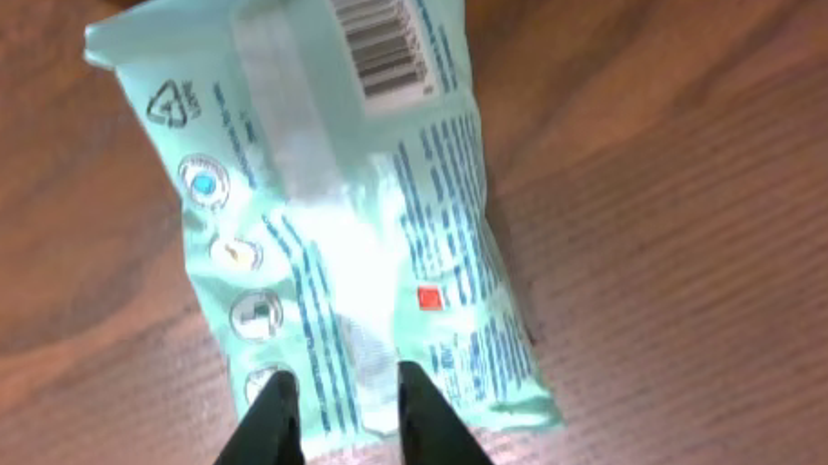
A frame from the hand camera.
gripper-frame in-plane end effector move to the green packet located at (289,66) (mm)	left 8, up 46
lens-to-green packet distance (mm)	119
